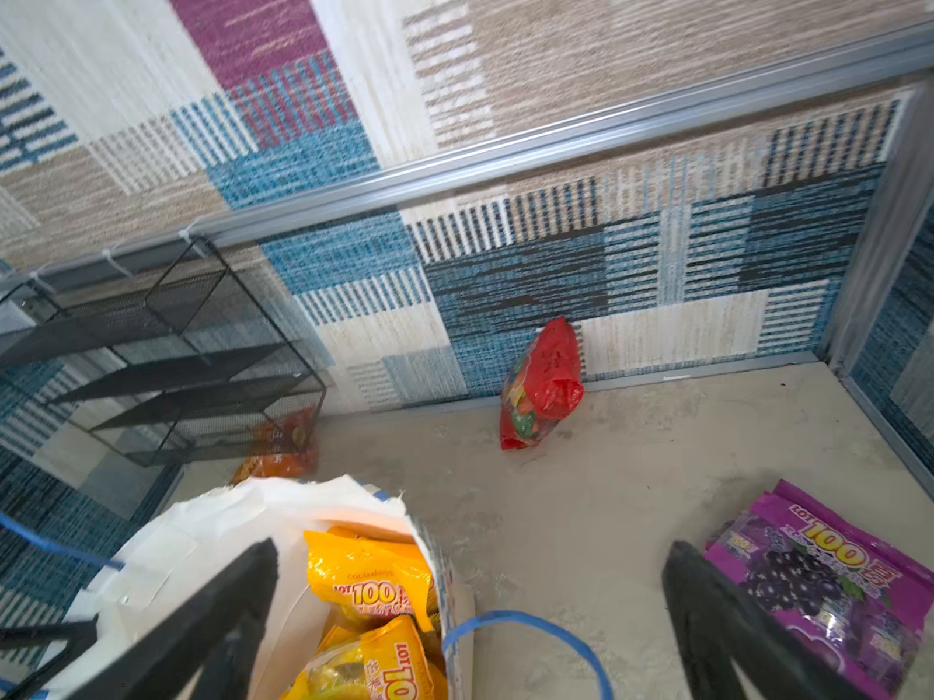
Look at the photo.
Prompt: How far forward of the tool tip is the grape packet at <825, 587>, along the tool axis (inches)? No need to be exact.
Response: 6 in

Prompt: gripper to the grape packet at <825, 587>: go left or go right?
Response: right

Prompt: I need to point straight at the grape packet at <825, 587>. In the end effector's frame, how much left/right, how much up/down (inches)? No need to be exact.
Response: right by 12 in, down by 10 in

